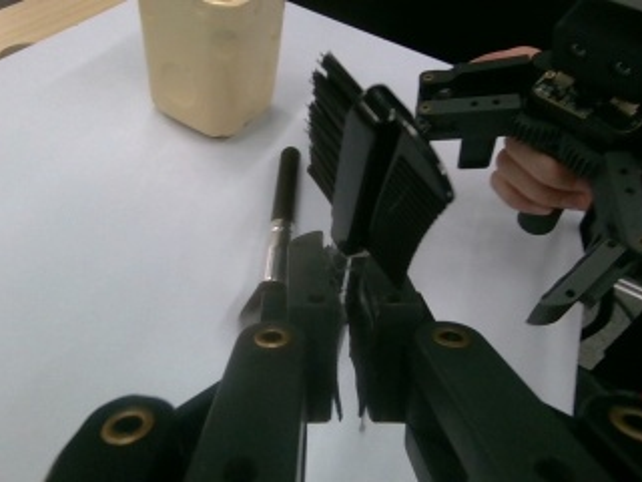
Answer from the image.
Is the distance from the camera to the black comb near (376, 175) smaller than the distance from the camera to the point at (484, 284)? True or false?
True.
Camera-to-point at (560, 121) range (meters)? Roughly is fine.
0.20 m.
Going by depth from the camera, is the point at (366, 268) the nearer one relative to the point at (468, 127)? True or false?
True.
Is the point at (59, 252) further back in the scene than the point at (548, 129)? True or false?
True.
Guess how far the point at (540, 125) is from the lens. In meters, please. Roughly is fine.
0.21 m.
